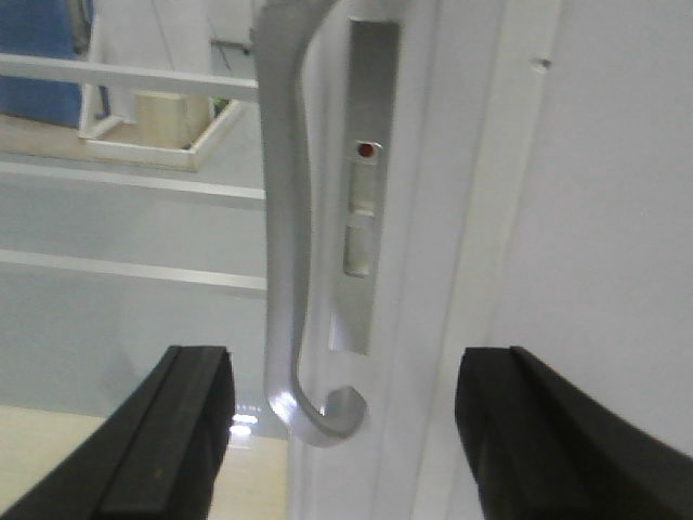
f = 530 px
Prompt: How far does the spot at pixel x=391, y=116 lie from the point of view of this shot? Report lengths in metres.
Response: 0.275 metres

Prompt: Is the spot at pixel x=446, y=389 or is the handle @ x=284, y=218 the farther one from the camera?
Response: The spot at pixel x=446, y=389

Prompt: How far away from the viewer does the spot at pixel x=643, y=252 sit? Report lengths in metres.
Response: 0.314 metres

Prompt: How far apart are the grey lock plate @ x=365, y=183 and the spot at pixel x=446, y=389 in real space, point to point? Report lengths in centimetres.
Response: 15.9 centimetres

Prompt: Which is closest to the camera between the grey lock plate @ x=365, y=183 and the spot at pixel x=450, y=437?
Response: The grey lock plate @ x=365, y=183

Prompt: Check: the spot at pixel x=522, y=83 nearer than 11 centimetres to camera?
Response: No

